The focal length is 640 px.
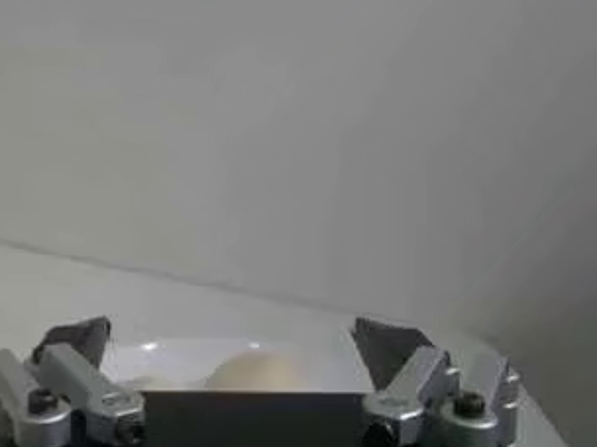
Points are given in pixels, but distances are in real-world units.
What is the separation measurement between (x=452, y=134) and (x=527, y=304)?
0.632ft

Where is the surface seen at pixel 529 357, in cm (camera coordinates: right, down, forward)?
(23.1, 13.5, 70.5)

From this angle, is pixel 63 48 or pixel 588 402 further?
pixel 588 402

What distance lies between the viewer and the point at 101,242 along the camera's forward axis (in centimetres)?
64.9

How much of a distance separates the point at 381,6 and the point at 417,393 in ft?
1.610

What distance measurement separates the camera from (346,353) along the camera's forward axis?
61.1 cm

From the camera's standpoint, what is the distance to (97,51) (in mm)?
599

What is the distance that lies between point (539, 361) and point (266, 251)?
301 millimetres

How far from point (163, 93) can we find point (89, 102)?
0.076m

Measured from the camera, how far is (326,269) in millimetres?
668

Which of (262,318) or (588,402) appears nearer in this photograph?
(262,318)

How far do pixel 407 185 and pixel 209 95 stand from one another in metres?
0.211

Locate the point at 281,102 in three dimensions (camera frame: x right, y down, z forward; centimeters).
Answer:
(-1.7, -11.6, 61.6)

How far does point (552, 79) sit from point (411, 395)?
1.728 ft

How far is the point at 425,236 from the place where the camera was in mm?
662

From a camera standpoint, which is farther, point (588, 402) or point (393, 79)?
point (588, 402)

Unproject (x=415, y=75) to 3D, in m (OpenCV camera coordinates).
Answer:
(0.107, -0.139, 0.613)

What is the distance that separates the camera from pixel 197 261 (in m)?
0.660

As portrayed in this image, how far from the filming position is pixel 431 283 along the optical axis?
677mm

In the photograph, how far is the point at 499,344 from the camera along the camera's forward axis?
699 mm

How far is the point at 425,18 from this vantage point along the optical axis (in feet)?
1.960
